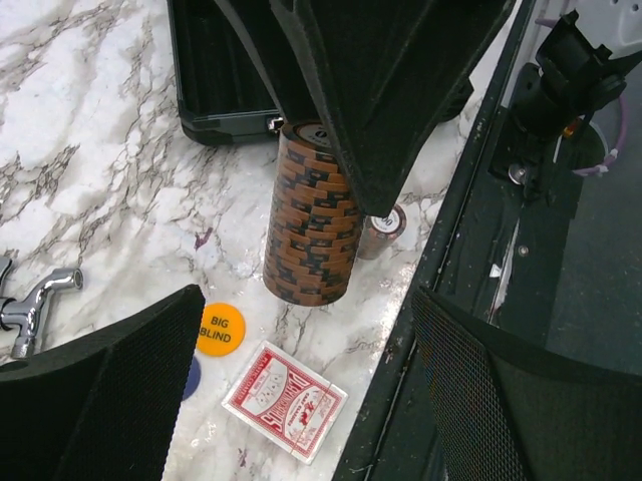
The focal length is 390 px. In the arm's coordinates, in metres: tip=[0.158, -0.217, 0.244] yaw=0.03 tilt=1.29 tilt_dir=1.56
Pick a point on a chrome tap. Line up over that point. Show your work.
Chrome tap: pixel (27, 315)
Going straight down, the gripper lands at: (303, 305)
Error right in the image ≈ -0.219 m
Error up in the image ≈ 0.036 m, ignoring height (the point only appears below the landing spot because of the viewpoint)
Image right, in the arm's axes = (cos(yaw), sin(yaw)) = (cos(0.03), sin(0.03)) = (1.000, 0.030)
Image up, in the arm's axes = (-sin(yaw), cos(yaw)) = (-0.030, 1.000)
Move = error right × image right + error up × image up = -0.219 × (1.000, 0.030) + 0.036 × (-0.030, 1.000) = (-0.220, 0.029) m
Goal = tip + move = (0.158, -0.217) + (-0.220, 0.029) = (-0.062, -0.188) m
Distance to move = √((-0.220)² + 0.029²) = 0.222 m
Lined up to begin with (within 0.02 m)? 0.222 ≥ 0.02, so no
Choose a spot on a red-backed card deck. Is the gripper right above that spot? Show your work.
Red-backed card deck: pixel (279, 396)
Going straight down, the gripper lands at: (303, 305)
Error right in the image ≈ -0.007 m
Error up in the image ≈ -0.027 m
Image right, in the arm's axes = (cos(yaw), sin(yaw)) = (cos(0.03), sin(0.03)) = (1.000, 0.030)
Image up, in the arm's axes = (-sin(yaw), cos(yaw)) = (-0.030, 1.000)
Move = error right × image right + error up × image up = -0.007 × (1.000, 0.030) + (-0.027) × (-0.030, 1.000) = (-0.006, -0.027) m
Goal = tip + move = (0.158, -0.217) + (-0.006, -0.027) = (0.152, -0.244) m
Distance to move = √((-0.006)² + (-0.027)²) = 0.028 m
Lined up (within 0.02 m)? 0.028 ≥ 0.02, so no
